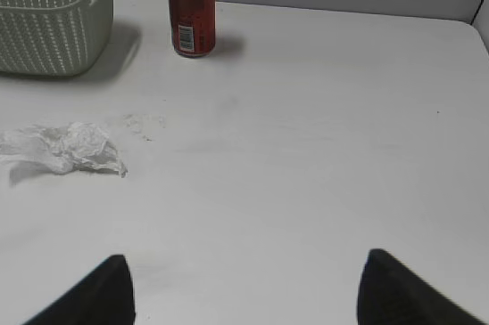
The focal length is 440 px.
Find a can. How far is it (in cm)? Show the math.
Position in the image: (193, 17)
Opposite edges: (172, 28), (214, 28)
Size in pixels = 214 − 172 = 42 px
Real size ≈ 4.9 cm
Distance from the camera = focal length × real size / size in pixels = 440 × 4.9 / 42 = 51.3 cm
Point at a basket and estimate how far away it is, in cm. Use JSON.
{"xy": [40, 37], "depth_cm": 45.2}
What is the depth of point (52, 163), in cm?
42.0
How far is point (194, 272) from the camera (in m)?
0.348
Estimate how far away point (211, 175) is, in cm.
41.7
